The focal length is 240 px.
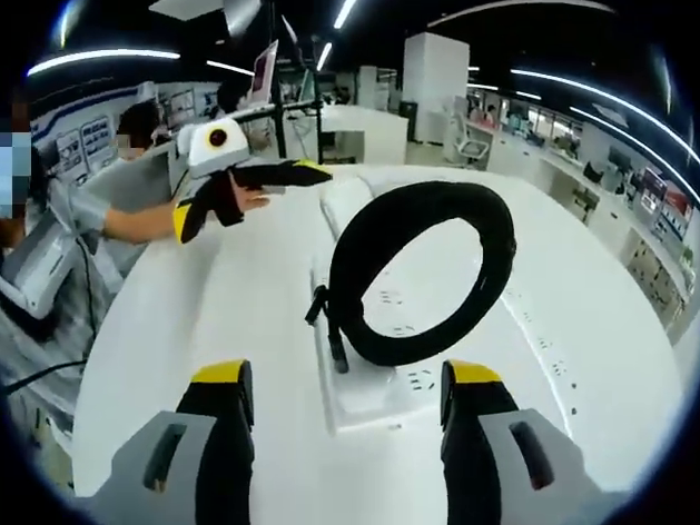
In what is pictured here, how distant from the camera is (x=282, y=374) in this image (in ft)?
0.631

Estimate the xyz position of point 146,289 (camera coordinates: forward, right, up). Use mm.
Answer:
(263, -317, -42)

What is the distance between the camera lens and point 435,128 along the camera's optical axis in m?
3.530

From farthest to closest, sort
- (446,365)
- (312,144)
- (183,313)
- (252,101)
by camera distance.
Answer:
1. (312,144)
2. (252,101)
3. (183,313)
4. (446,365)

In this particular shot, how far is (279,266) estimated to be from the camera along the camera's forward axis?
306 millimetres

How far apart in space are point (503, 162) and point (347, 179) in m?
2.514

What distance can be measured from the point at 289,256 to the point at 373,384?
215 millimetres

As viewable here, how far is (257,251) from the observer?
0.331 metres

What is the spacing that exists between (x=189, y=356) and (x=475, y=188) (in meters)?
0.279

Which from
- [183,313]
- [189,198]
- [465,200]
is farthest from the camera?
[183,313]

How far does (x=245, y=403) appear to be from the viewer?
0.261 ft

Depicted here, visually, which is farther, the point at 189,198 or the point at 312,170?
the point at 312,170

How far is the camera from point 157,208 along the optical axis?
339 millimetres

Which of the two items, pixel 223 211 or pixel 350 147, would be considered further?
pixel 350 147

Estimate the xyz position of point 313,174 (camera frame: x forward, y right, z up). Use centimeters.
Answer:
(24.8, -4.1, 9.9)

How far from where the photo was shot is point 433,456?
131mm

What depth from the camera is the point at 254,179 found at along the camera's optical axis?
269 millimetres

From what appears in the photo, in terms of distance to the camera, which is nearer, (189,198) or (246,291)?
(189,198)

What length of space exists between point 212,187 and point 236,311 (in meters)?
0.152

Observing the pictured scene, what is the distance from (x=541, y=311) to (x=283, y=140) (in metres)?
1.026

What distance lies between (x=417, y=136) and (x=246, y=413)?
4.522 meters

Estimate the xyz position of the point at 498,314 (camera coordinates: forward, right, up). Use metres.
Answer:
(0.240, 0.180, -0.063)

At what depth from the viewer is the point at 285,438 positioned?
5.76 inches
